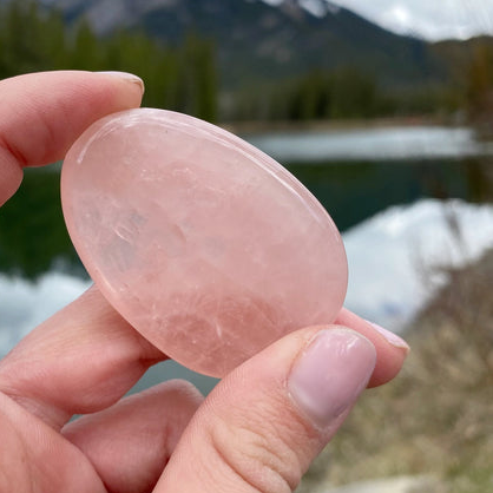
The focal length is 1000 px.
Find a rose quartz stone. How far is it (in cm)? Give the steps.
Location: (198, 236)
Opposite edges: (73, 146), (330, 321)
Span in pixels = √((330 − 73)² + (321 − 146)²) = 311 px
Physical span ≈ 5.9 cm
Depth = focal length × physical span ÷ span in pixels = 1000 × 5.9 ÷ 311 = 19.0 cm
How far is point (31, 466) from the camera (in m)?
0.19
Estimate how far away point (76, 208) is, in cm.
19.8
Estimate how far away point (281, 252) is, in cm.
18.7
